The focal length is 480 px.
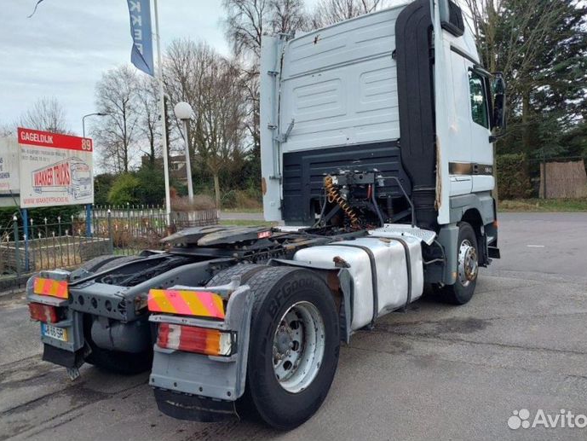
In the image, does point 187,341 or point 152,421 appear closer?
point 187,341

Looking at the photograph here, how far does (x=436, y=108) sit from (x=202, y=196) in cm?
940

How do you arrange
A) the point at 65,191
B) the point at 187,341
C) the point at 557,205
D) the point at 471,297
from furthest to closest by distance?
the point at 557,205 → the point at 65,191 → the point at 471,297 → the point at 187,341

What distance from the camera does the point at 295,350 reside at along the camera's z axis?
3.24m

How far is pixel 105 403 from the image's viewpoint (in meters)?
3.50

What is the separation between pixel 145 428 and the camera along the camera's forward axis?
10.1 feet

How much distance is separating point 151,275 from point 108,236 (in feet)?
21.6

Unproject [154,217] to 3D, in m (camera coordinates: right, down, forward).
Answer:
(-2.96, -0.07, 10.32)

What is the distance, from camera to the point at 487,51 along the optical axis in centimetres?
2035

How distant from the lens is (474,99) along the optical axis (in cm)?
625

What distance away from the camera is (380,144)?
564cm

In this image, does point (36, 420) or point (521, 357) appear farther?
point (521, 357)

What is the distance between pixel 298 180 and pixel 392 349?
2.73 meters

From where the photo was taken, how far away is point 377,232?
16.5 ft

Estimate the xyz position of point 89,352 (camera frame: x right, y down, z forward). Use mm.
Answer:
(-1500, 969, 3550)

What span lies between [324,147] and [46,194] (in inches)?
220

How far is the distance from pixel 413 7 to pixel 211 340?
4385 mm

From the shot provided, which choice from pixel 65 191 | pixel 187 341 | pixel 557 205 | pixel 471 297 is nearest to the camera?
pixel 187 341

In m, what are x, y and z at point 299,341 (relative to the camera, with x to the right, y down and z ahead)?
(0.04, 0.82, 3.28)

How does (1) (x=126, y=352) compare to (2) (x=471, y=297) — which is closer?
(1) (x=126, y=352)

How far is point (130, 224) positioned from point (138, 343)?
7.36m

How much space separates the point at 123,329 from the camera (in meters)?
3.12

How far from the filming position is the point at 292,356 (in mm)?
3199
